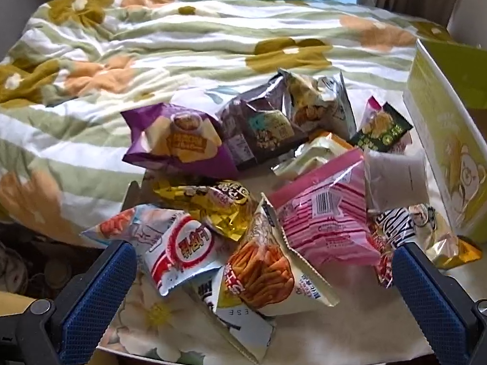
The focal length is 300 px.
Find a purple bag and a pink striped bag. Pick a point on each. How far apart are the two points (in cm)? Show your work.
Purple bag: at (172, 135), depth: about 33.0 cm
Pink striped bag: at (321, 210), depth: about 27.4 cm
Offset across the image: about 17.4 cm
Depth offset = 33.0 - 27.4 = 5.6 cm
Total distance = sqrt(offset across the image^2 + depth offset^2) = sqrt(17.4^2 + 5.6^2) = 18.3 cm
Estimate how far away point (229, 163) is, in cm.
36.6
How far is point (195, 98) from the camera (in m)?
0.506
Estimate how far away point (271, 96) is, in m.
0.393
